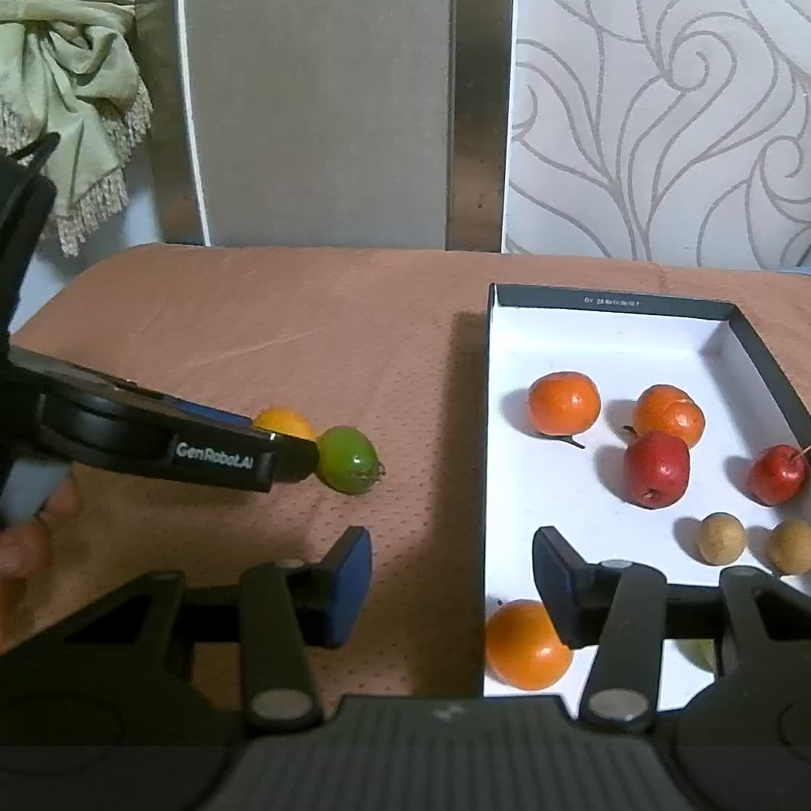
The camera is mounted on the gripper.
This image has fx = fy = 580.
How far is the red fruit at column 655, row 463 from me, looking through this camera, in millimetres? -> The red fruit at column 655, row 463 sits about 256 mm away.
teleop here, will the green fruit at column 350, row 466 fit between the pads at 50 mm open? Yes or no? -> yes
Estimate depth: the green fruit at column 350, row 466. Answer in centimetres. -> It's roughly 26.3 cm from the lens.
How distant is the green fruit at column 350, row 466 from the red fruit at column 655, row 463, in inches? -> Around 5.6 in, point to point.
